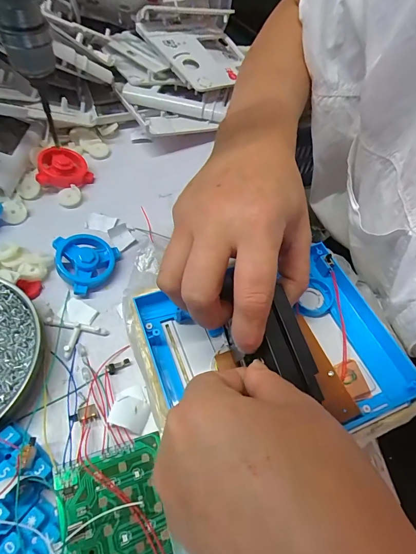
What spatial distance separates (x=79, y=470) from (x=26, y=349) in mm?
99

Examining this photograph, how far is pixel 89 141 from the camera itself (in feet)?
1.273

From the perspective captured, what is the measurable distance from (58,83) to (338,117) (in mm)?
353

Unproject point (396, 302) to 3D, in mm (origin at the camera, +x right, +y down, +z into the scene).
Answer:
(137, 19, 244)

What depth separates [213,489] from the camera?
113mm

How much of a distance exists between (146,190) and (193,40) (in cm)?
23.9

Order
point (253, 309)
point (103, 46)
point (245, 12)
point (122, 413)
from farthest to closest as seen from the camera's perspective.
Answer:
1. point (245, 12)
2. point (103, 46)
3. point (122, 413)
4. point (253, 309)

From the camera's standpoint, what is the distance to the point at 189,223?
0.616ft

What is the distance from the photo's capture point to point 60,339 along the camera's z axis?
26.7 centimetres

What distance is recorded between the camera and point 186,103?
16.36 inches

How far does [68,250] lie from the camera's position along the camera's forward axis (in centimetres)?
29.5

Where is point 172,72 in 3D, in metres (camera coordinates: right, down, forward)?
(-0.045, -0.263, 0.429)

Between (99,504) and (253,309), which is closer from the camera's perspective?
(253,309)

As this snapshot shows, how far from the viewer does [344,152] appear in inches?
12.99

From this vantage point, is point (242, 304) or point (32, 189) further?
point (32, 189)

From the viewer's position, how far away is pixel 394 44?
224mm

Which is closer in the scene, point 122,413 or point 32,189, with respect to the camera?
point 122,413

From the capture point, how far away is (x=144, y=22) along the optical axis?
1.392 feet

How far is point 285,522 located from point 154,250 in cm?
23.4

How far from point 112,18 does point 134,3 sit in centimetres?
7.7

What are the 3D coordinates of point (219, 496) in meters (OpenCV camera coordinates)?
(0.004, 0.073, 0.111)

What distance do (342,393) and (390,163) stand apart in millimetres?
176

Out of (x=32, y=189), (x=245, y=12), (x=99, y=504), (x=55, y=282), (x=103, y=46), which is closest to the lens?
(x=99, y=504)
